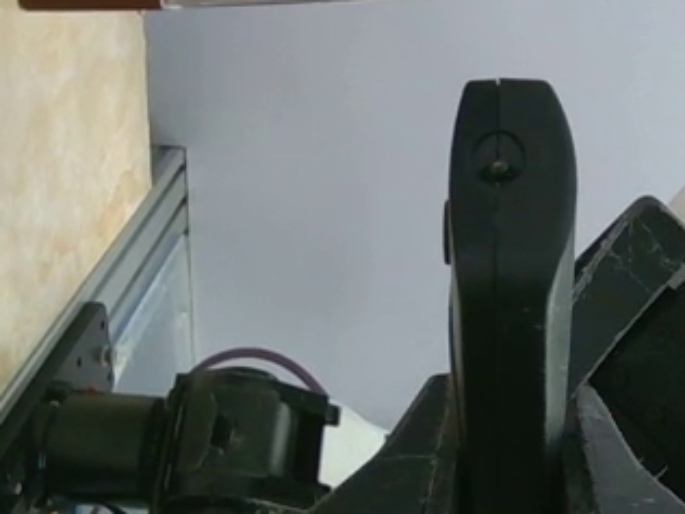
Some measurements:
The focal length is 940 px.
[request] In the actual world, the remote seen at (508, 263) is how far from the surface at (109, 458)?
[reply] 45.8 centimetres
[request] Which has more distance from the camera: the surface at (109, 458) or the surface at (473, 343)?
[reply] the surface at (109, 458)
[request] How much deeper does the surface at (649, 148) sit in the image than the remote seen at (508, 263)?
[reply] 64.2 centimetres
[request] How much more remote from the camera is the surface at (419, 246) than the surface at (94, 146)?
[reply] 20.1 centimetres
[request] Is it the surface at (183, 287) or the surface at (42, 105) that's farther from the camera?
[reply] the surface at (183, 287)
